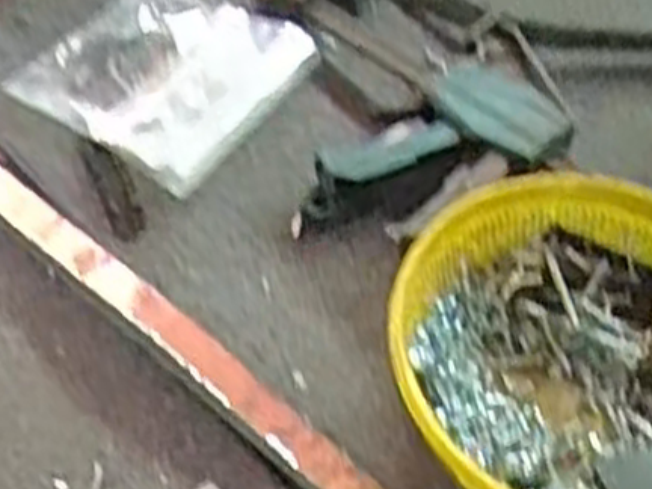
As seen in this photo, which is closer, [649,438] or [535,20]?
[649,438]

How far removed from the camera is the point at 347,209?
631 mm

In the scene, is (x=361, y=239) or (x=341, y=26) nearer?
(x=361, y=239)

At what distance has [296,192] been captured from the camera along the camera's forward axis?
0.639 metres

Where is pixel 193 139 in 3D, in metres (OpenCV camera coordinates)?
(-0.075, -0.059, 0.665)

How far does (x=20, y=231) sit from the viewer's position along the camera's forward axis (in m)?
0.629

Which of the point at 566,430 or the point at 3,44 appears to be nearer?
the point at 566,430

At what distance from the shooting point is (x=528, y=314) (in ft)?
1.931

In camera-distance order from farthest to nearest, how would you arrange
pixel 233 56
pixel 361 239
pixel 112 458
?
pixel 233 56 > pixel 361 239 > pixel 112 458

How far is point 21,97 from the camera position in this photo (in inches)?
26.73

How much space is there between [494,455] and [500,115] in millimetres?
196

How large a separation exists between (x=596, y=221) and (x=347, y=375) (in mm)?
147

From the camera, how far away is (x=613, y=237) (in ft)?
1.960

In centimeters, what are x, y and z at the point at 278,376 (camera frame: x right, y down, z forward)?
(-2.4, 6.6, 58.9)

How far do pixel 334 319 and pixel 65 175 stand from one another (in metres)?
0.186

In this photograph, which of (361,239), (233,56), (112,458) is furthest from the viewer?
(233,56)

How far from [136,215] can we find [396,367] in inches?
7.45

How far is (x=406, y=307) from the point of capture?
54.4cm

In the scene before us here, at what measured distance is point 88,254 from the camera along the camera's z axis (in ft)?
2.011

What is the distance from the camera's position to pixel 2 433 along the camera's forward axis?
21.92 inches

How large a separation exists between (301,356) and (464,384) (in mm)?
83

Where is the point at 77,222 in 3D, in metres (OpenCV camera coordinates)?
(-0.135, -0.012, 0.633)

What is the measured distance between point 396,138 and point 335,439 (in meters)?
0.175
